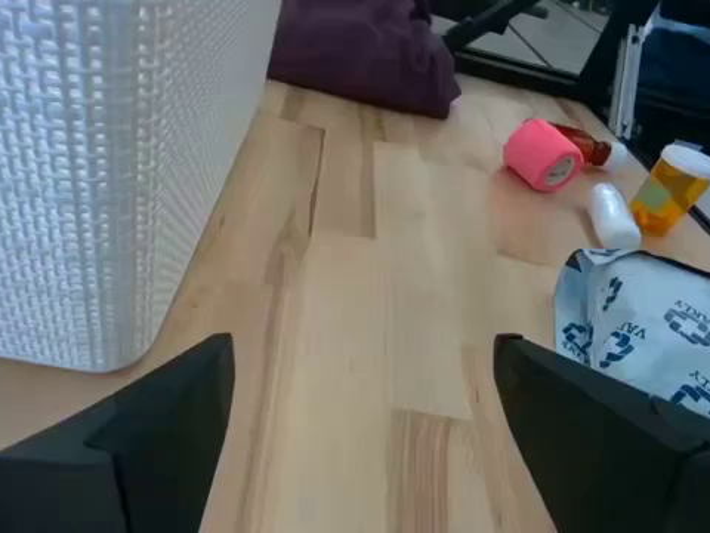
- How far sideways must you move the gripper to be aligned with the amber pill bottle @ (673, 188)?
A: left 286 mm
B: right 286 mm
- B
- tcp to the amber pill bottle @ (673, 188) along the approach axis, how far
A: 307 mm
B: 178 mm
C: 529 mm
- A
